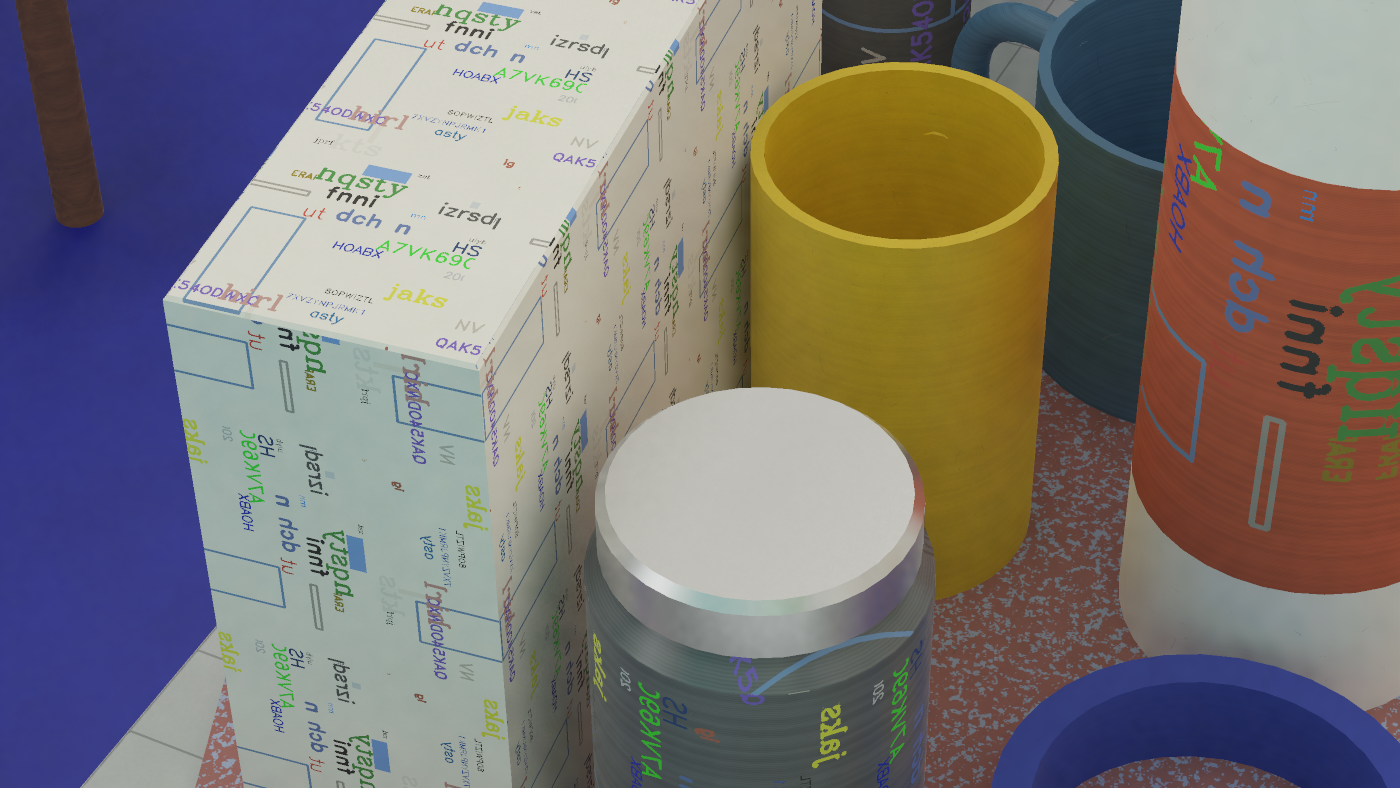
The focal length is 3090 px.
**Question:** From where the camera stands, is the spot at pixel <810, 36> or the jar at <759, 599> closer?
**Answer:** The jar at <759, 599> is closer to the camera.

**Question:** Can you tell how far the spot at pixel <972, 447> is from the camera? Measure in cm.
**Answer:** 69.3 cm from the camera.

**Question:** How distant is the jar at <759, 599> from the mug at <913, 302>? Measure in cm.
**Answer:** Somewhere around 12.2 cm.

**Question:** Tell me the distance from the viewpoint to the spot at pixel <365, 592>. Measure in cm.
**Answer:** Somewhere near 58.9 cm.

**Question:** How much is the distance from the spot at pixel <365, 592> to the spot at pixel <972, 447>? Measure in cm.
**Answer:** approx 16.5 cm

